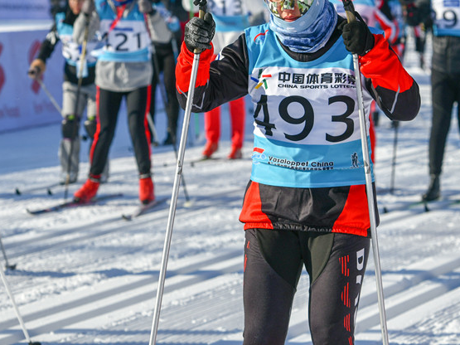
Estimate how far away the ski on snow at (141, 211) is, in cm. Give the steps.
Endpoints: (123, 219), (163, 199)
Actual size ≈ 38.3 cm
Size in pixels = √((163 − 123)² + (219 − 199)²) = 45 px
Focal length ≈ 1650 px
Distance = focal length × actual size ÷ size in pixels = 1650 × 38.3 ÷ 45 = 1404.3 cm
